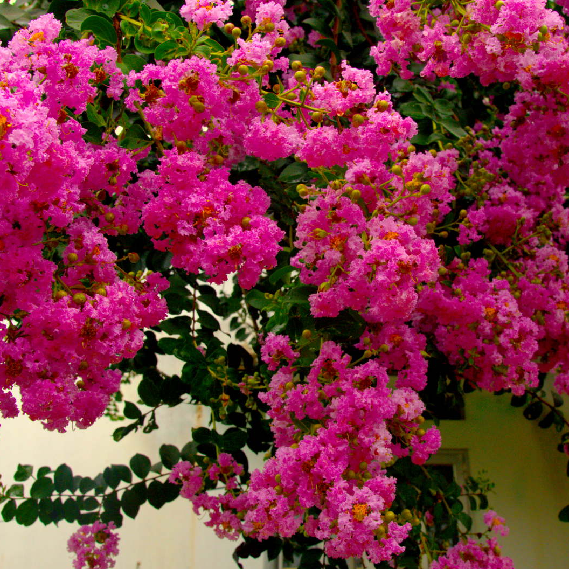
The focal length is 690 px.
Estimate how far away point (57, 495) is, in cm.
87.5
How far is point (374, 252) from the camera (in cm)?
55.3
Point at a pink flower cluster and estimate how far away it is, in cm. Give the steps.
Position in the image: (324, 456)
Edge pixels: (226, 537), (406, 388)
Span in pixels = √((406 − 226)² + (537 − 388)²) = 234 px
Real span ≈ 19.6 cm
Depth = focal length × real span / span in pixels = 690 × 19.6 / 234 = 57.8 cm
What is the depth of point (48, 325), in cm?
51.9
